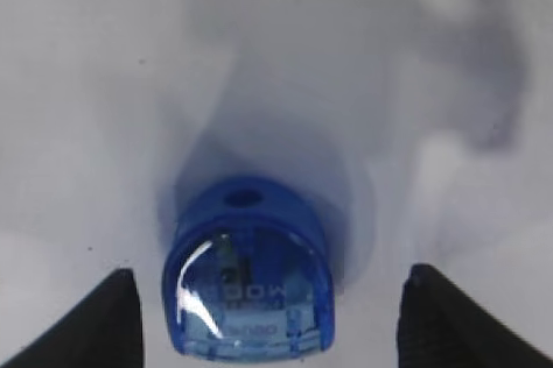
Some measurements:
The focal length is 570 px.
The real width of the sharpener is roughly 0.035 m.
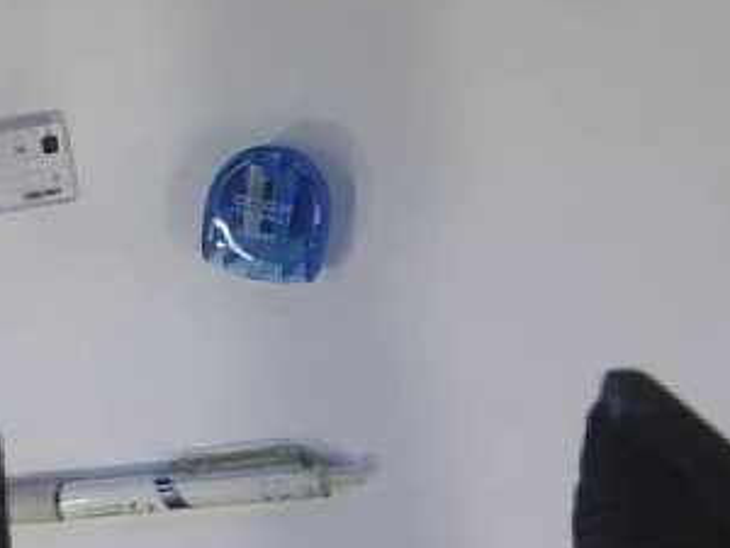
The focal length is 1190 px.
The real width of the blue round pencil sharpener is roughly 0.037 m.
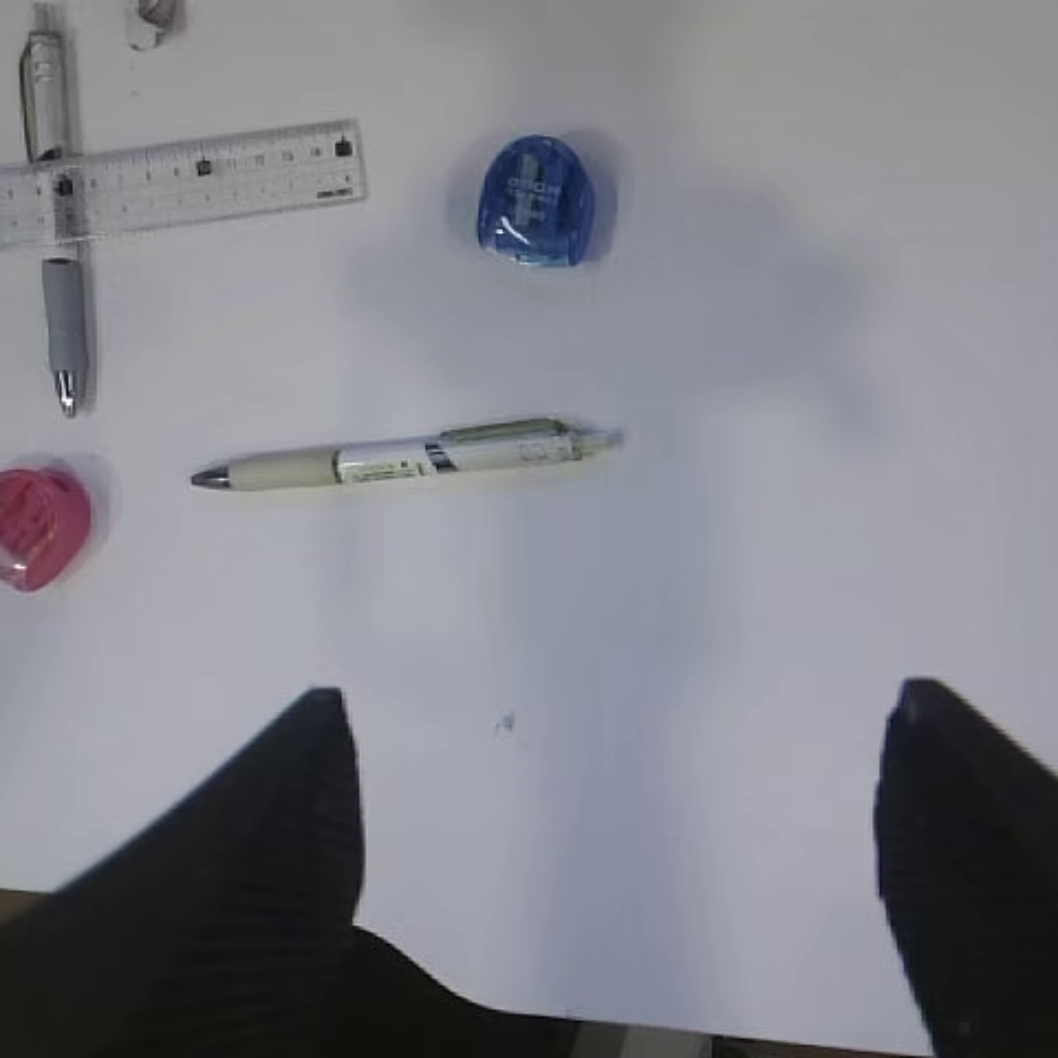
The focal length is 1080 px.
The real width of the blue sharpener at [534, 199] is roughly 0.038 m.
